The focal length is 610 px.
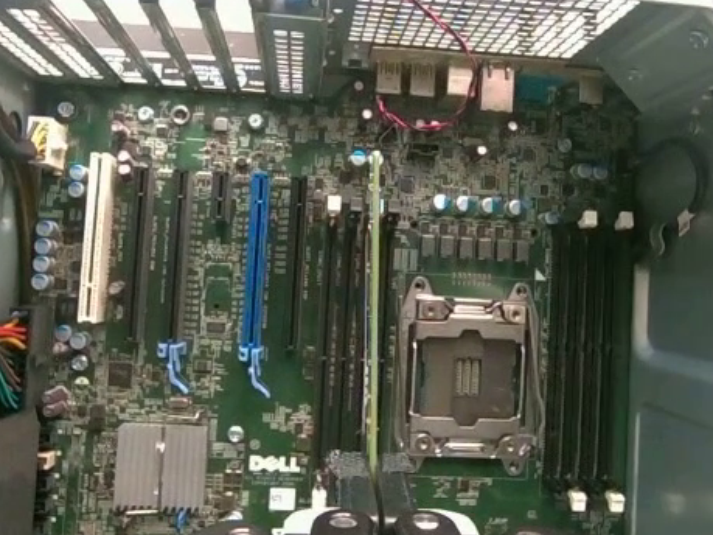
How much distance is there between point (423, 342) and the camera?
0.33 metres

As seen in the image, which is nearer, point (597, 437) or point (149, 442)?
point (149, 442)

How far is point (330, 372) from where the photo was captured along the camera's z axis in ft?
1.06

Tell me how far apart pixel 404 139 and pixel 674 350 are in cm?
17.4

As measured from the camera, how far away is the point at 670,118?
30.8 cm

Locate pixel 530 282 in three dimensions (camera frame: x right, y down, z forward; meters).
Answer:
(0.095, 0.008, 0.337)

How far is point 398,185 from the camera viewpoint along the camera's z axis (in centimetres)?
33.1

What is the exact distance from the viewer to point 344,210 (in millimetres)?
322

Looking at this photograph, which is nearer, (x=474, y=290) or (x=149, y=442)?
(x=149, y=442)

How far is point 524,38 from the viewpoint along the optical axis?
27.9cm

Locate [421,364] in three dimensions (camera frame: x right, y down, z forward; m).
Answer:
(0.034, 0.051, 0.327)

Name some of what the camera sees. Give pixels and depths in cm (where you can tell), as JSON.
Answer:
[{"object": "empty processor socket", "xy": [463, 378], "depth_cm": 33.0}, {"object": "ram", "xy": [373, 313]}]

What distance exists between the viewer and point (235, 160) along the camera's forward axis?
323 millimetres

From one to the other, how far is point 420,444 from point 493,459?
42 millimetres

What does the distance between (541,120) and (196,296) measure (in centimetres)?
21.1

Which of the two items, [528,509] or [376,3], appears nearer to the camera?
[376,3]

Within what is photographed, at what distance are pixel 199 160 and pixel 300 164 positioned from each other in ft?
0.18

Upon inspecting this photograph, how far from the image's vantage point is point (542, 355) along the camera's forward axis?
0.34 metres
